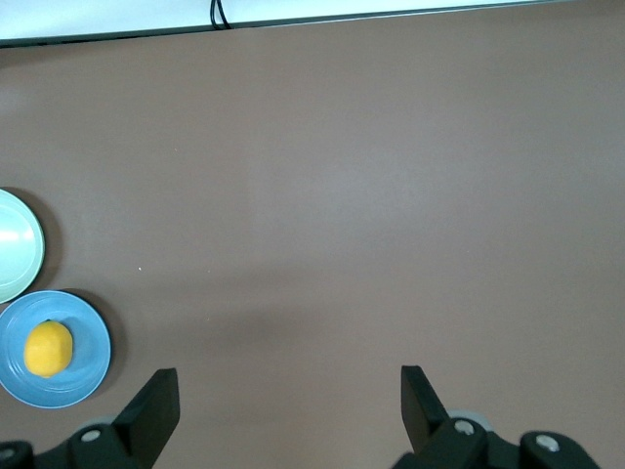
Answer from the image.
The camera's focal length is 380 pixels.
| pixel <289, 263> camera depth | 64.2cm |
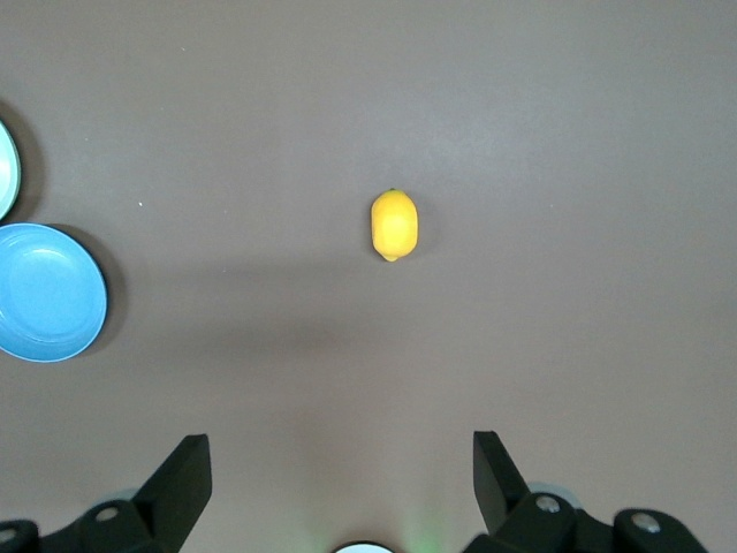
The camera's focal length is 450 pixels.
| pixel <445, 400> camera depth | 65.5cm |
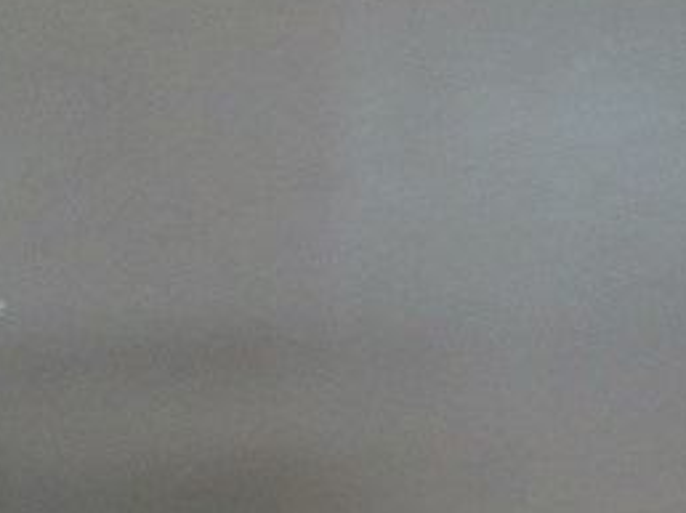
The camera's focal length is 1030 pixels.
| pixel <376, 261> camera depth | 60.0cm |
